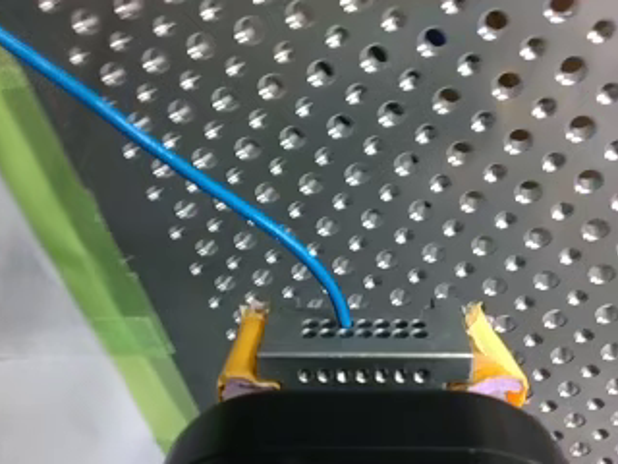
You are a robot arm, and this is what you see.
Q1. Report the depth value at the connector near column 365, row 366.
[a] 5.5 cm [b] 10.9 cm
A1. [b] 10.9 cm

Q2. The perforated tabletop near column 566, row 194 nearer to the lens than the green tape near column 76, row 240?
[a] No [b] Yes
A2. [b] Yes

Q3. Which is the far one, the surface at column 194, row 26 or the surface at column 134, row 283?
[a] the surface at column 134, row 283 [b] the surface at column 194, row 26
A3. [a] the surface at column 134, row 283

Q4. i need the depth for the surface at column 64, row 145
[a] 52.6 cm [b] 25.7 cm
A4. [b] 25.7 cm

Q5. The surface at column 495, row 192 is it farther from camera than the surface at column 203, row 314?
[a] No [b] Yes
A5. [a] No

